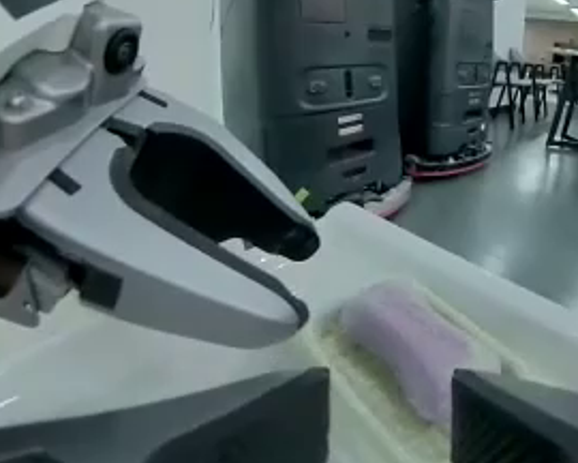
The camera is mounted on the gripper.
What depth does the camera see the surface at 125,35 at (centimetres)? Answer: 12.3
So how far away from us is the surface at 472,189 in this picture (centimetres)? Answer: 138.4
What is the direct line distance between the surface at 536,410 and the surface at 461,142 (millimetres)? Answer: 1685
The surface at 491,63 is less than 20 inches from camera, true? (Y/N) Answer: N
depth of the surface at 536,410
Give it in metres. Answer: 0.052
